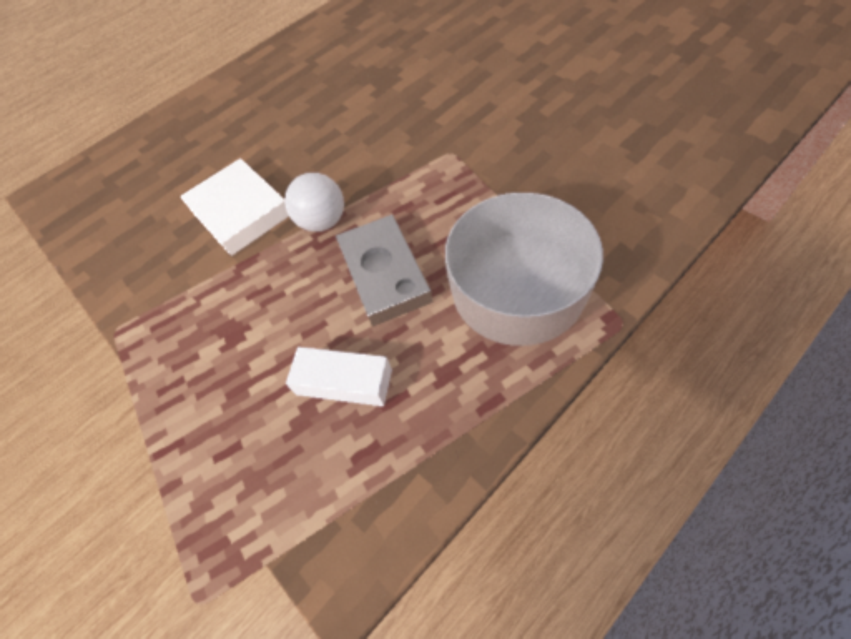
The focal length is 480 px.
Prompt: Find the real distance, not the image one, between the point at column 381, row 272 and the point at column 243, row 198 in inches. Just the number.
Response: 8.6

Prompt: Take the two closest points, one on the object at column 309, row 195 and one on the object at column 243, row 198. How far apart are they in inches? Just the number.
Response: 0.5

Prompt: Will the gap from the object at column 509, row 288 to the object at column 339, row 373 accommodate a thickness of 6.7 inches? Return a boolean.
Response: false

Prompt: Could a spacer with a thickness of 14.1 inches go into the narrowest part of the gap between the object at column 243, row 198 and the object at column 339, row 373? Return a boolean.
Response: false

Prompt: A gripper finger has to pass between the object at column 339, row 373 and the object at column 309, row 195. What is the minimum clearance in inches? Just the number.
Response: 6.1

